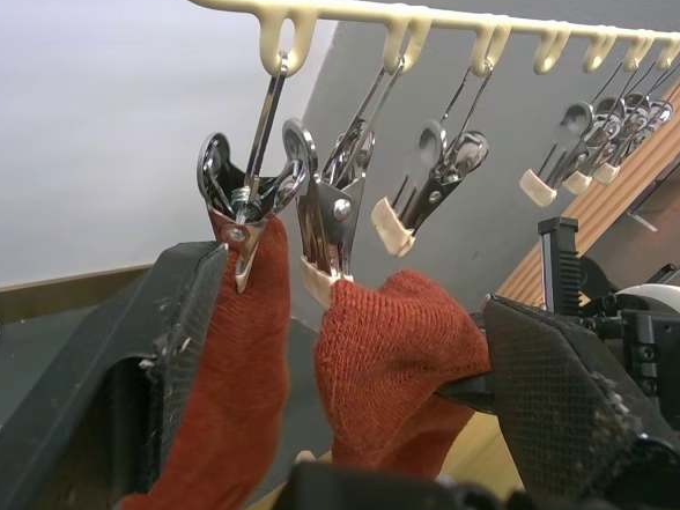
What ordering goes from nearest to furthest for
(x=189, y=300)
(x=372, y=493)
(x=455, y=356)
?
1. (x=372, y=493)
2. (x=189, y=300)
3. (x=455, y=356)

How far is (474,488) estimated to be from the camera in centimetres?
6.0

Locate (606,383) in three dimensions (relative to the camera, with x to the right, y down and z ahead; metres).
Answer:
(0.041, 0.020, 0.070)

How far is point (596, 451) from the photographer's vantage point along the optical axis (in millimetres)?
67

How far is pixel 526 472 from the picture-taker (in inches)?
3.22

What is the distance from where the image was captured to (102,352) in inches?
2.38

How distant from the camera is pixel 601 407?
6.7 cm

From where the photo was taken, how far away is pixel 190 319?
70 millimetres

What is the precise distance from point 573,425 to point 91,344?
0.242ft

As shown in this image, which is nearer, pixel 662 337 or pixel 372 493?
pixel 372 493

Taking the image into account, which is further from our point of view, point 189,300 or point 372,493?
point 189,300

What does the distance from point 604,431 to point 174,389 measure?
0.064 m

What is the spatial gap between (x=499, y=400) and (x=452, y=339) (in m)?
0.041

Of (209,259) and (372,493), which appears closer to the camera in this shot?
(372,493)

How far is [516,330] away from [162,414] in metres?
0.069

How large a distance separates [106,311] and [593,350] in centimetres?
7.9

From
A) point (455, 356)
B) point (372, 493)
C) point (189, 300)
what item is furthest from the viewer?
point (455, 356)

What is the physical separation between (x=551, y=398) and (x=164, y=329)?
6.5cm

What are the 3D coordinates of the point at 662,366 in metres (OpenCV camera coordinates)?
(0.116, 0.040, 0.163)

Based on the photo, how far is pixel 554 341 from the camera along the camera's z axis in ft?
0.263

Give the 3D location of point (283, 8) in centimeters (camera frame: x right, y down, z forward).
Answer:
(-1.3, -5.6, 10.2)

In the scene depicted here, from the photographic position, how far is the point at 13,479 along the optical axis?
49 mm

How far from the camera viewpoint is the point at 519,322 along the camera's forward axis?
93 mm
